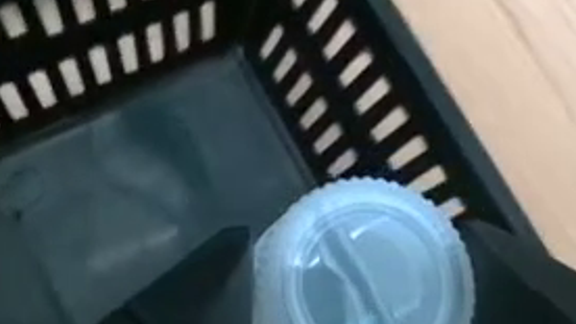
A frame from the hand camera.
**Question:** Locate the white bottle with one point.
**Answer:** x=362, y=287

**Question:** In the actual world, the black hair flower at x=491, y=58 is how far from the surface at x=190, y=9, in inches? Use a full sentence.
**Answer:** I don't see any black hair flower in this image.

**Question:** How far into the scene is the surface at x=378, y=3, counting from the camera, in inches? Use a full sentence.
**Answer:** Measured from the camera, the surface at x=378, y=3 is 4.9 inches away.

